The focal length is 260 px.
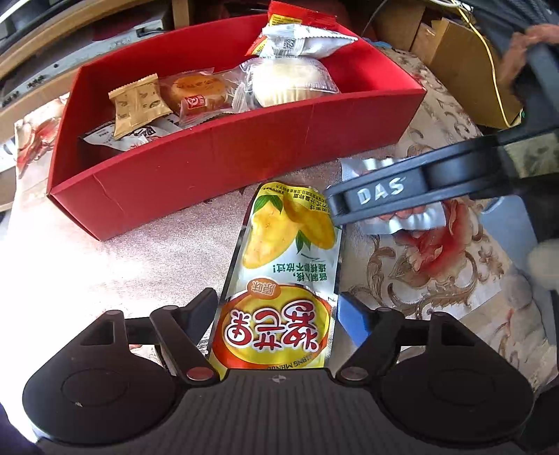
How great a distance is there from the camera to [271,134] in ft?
0.497

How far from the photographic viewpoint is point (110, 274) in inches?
6.14

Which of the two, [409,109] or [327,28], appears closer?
[409,109]

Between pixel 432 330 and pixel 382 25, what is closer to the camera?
pixel 432 330

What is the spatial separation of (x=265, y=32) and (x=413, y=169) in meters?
0.150

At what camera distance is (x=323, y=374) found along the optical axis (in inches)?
2.38

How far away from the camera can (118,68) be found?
19.3 centimetres

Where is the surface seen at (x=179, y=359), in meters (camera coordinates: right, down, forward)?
(-0.029, 0.035, 0.066)

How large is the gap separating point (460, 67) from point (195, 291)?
0.556 meters

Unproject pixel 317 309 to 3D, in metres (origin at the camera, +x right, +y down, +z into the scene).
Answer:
(0.021, 0.041, 0.141)

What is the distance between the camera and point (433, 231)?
7.51 inches

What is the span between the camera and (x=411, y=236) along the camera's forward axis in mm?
187

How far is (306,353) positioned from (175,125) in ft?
0.616

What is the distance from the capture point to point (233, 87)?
20.4 cm

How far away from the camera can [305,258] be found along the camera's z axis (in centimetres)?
15.8

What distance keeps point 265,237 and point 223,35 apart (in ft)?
0.761

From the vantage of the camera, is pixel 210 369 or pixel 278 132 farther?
pixel 278 132
